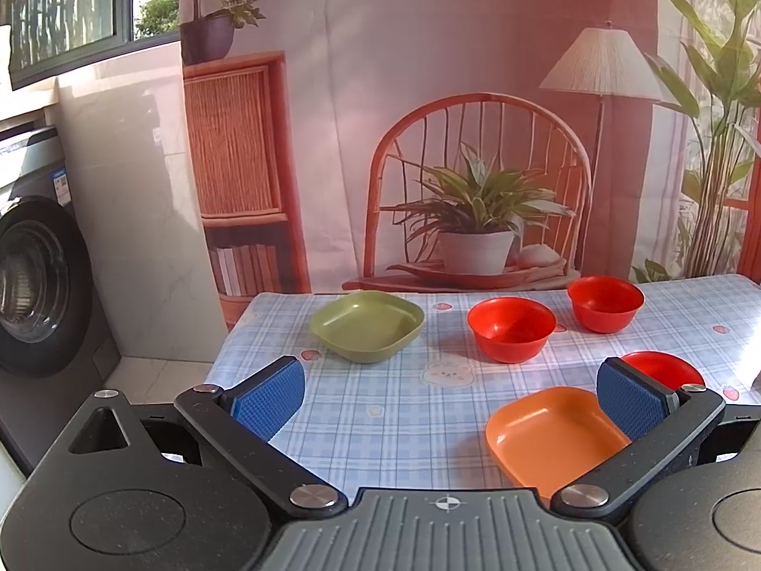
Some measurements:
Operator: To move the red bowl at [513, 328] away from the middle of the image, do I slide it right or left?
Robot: right
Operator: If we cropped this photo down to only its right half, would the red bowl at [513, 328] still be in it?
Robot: yes
